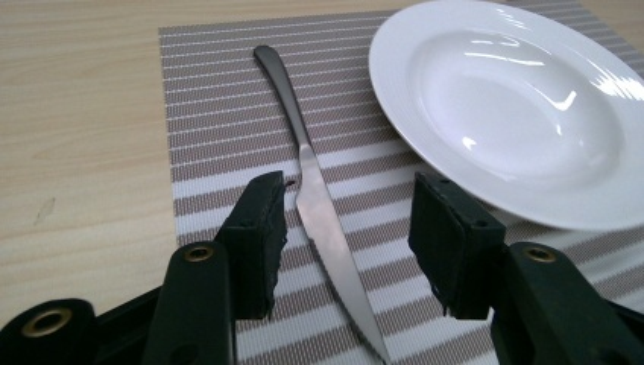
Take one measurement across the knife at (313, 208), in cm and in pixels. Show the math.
True span ≈ 2.0 cm
Edges: (299, 214), (331, 202)
Apparent span = √((331 - 299)² + (214 - 202)²) = 34 px
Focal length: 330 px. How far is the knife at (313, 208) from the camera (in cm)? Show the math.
Depth = focal length · true span / apparent span = 330 · 2.0 / 34 = 19.4 cm
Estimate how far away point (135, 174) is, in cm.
19.3
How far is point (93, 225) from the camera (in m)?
0.174
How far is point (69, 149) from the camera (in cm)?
19.6
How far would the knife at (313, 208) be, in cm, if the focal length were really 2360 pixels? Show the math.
Depth = focal length · true span / apparent span = 2360 · 2.0 / 34 = 138.8 cm
